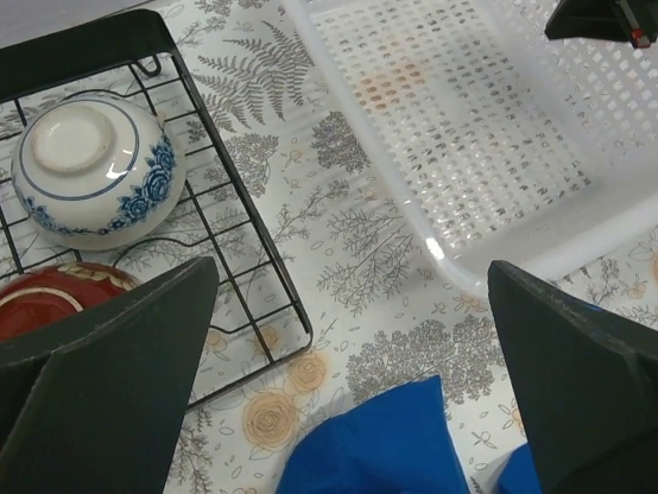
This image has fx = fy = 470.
Query: Find the true width of the blue-and-white bowl at (99, 172). Measure in mm.
Result: My estimate is 106 mm.
Query: distance the red bowl at (46, 295) and the blue-and-white bowl at (99, 172)
Measure in mm.
Result: The distance is about 83 mm.
Query: From the camera's point of view, is the blue cloth at (390, 445) or the white basket at (526, 150) farther away?
Result: The white basket is more distant.
Query: How far does the camera sit from the red bowl at (46, 295) in mm?
Result: Estimated at 258 mm.
